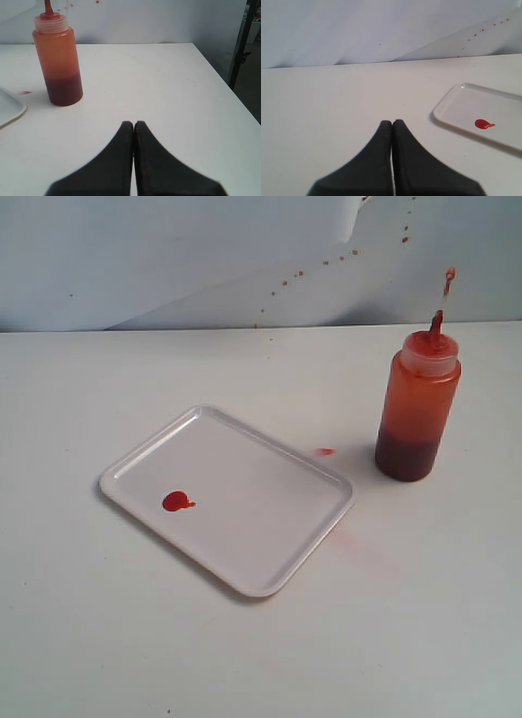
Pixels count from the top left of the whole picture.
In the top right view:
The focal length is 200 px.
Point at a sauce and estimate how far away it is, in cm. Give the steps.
Location: (483, 123)
Opposite edges: (474, 124), (494, 124)
Apparent size = 494 − 474 = 20 px
True size ≈ 3.9 cm
Distance from the camera = focal length × true size / apparent size = 200 × 3.9 / 20 = 39.0 cm
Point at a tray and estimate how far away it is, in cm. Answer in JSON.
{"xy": [456, 107], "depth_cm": 45.9}
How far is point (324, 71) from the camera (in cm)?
66.2
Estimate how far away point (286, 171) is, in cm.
32.9
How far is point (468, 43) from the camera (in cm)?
70.6
